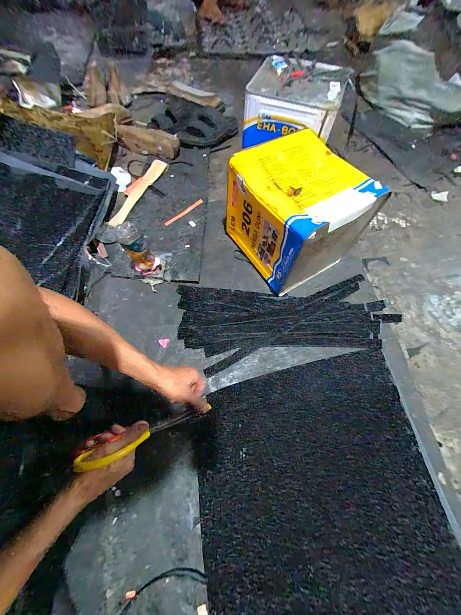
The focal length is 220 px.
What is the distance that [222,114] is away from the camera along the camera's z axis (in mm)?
995

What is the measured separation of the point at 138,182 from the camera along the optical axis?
2.451ft

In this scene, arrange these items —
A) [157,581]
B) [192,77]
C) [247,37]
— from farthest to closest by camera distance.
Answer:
[247,37] → [192,77] → [157,581]

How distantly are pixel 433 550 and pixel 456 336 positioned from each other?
18.48 inches

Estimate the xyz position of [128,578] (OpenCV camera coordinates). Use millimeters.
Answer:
(-179, 476, 394)

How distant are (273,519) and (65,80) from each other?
5.177ft

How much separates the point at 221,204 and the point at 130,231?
0.373 metres

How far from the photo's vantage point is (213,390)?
515 millimetres

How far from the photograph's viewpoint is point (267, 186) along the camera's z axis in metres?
0.469

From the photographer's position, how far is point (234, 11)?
4.709 ft

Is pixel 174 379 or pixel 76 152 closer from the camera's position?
pixel 174 379

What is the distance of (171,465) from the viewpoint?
46.4 cm

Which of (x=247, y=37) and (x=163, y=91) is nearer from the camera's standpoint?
(x=163, y=91)

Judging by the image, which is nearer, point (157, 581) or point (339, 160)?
point (157, 581)

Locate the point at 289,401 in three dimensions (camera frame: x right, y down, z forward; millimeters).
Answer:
(136, 215, 514)

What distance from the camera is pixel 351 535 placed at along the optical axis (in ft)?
1.361

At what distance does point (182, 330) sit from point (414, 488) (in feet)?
1.909

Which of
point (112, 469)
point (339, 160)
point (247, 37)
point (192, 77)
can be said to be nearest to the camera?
point (112, 469)

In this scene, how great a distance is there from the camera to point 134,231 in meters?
0.476

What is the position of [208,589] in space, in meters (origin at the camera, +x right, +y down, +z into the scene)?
(-0.038, 0.484, 0.385)

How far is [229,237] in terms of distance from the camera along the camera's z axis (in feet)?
2.222

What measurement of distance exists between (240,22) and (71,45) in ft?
3.361

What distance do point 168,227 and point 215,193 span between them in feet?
0.703
